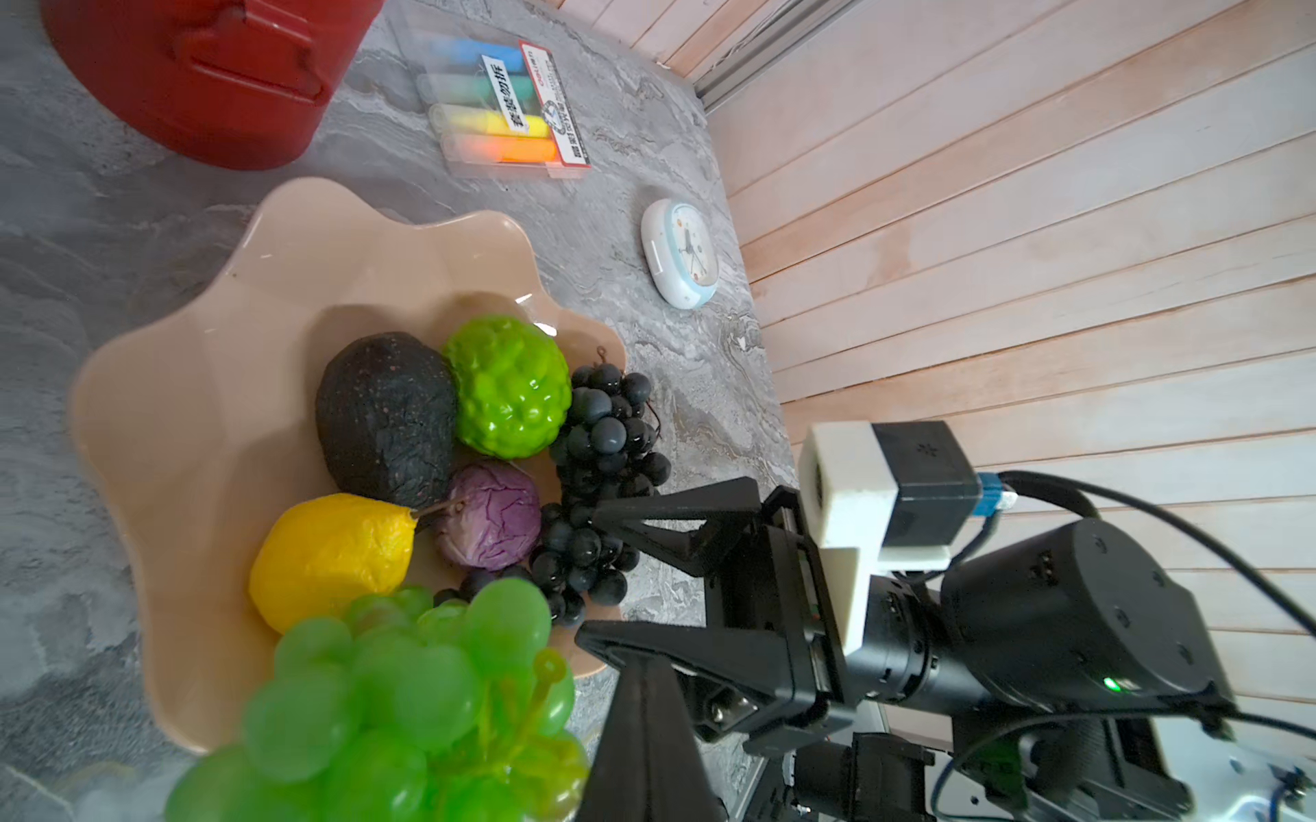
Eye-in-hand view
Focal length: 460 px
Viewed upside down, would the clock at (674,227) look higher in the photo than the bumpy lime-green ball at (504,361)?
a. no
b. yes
a
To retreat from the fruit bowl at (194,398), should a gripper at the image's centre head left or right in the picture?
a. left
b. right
b
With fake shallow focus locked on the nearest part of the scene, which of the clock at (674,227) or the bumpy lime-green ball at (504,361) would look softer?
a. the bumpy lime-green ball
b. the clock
b
